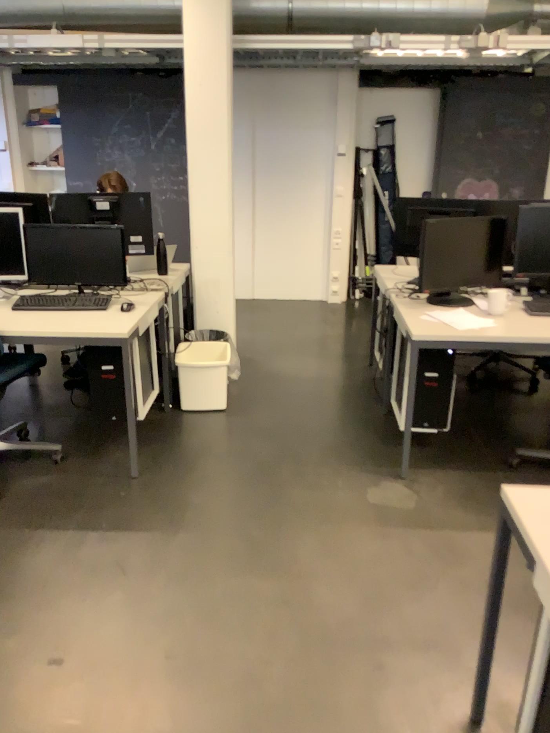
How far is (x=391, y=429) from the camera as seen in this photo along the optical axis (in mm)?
3492

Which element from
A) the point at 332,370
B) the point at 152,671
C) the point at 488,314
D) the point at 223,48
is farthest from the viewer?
the point at 332,370

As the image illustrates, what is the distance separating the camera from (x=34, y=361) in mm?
3115

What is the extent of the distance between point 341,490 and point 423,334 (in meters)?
0.81

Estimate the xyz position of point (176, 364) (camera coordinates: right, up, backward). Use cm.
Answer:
(-57, 1, -360)

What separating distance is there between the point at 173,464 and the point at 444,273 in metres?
1.69

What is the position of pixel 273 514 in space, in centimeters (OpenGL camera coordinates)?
(-1, -64, -271)

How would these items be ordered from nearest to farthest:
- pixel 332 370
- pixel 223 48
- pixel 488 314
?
pixel 488 314 < pixel 223 48 < pixel 332 370

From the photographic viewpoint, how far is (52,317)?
2.89 metres

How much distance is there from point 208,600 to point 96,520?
70cm

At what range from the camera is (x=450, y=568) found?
2376 millimetres

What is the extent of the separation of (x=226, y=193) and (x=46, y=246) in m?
1.33

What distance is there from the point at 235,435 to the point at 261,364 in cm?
116

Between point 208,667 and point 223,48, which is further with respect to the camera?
point 223,48

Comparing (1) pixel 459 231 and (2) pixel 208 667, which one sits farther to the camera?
(1) pixel 459 231

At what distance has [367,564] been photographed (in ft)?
7.85

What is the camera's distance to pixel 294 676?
74.4 inches

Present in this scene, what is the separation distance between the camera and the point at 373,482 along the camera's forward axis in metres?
2.97

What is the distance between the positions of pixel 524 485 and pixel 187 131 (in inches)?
121

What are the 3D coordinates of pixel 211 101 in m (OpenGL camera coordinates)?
(-0.40, 1.65, -3.86)

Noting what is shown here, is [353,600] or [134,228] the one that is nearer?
[353,600]

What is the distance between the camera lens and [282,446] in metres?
3.31

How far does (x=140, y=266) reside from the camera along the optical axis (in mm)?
4123
